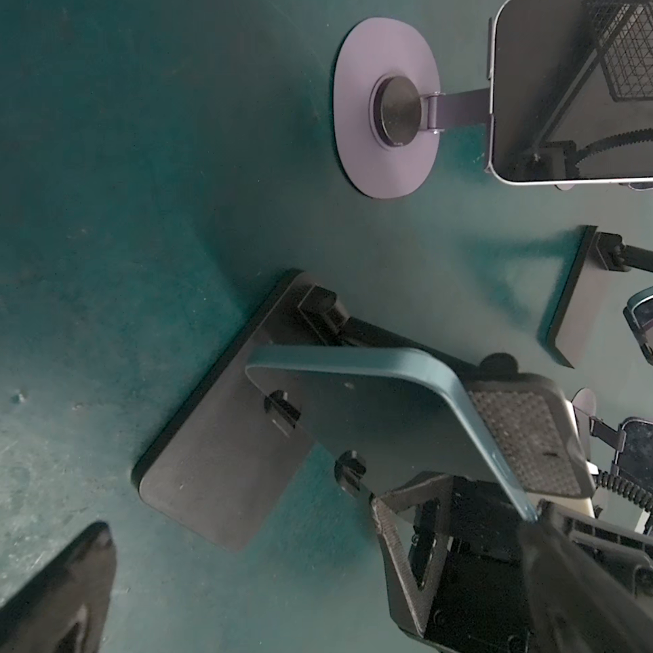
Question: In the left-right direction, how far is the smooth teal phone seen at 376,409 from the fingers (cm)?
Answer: Right 2.0 centimeters

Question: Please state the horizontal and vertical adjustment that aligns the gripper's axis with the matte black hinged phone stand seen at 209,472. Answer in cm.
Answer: Left 4.6 centimeters, down 7.0 centimeters

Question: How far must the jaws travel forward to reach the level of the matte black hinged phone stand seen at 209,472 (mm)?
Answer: 88 millimeters

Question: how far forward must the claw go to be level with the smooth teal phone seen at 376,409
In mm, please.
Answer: 49 millimeters

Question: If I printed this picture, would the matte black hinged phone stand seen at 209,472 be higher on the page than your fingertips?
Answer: Yes

